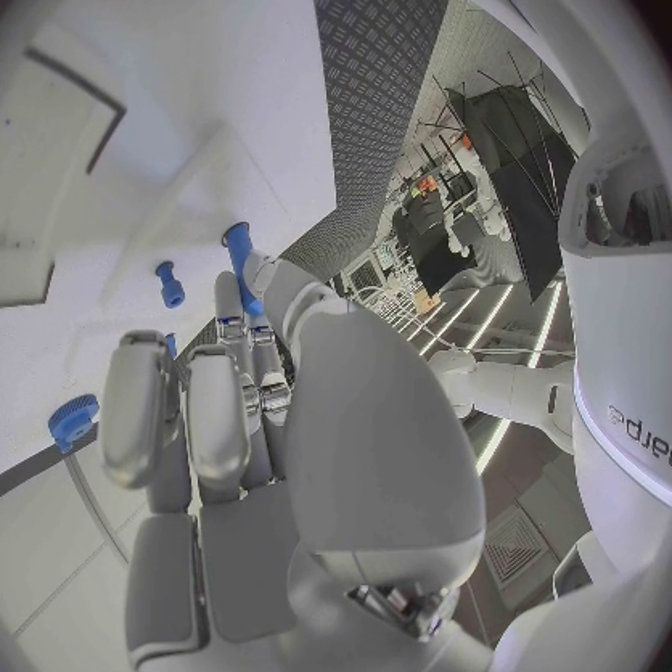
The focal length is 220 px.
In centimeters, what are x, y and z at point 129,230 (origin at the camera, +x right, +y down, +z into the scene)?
(-9.1, -4.0, 6.5)

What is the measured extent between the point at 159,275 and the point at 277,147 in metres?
0.091

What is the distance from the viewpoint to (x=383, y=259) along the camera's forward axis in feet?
9.495

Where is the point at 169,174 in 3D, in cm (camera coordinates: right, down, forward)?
(-6.8, -5.6, 6.5)

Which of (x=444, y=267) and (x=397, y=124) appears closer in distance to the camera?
(x=397, y=124)

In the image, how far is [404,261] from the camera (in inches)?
115.09

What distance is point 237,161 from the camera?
0.089 meters

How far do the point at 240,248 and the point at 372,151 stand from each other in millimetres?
139

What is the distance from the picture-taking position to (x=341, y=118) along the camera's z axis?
0.115m

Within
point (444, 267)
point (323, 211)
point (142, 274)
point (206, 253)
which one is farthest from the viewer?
point (444, 267)

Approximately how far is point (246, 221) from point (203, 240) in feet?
0.109

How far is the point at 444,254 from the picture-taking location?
238.6 cm

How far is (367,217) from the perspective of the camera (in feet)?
1.121

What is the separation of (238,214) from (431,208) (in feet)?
5.512

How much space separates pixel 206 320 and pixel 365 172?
22.2cm

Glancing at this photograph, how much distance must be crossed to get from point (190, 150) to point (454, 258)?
111.96 inches

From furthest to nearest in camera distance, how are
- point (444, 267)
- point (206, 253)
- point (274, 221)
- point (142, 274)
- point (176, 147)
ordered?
point (444, 267) → point (274, 221) → point (206, 253) → point (142, 274) → point (176, 147)

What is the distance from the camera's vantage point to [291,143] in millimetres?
107

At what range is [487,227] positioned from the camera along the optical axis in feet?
5.272

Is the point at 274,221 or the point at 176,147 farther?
the point at 274,221

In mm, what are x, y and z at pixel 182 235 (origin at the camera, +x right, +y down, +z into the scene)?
(-84, -47, 97)

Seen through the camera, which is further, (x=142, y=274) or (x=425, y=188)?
(x=425, y=188)

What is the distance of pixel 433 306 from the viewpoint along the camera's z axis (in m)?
3.076
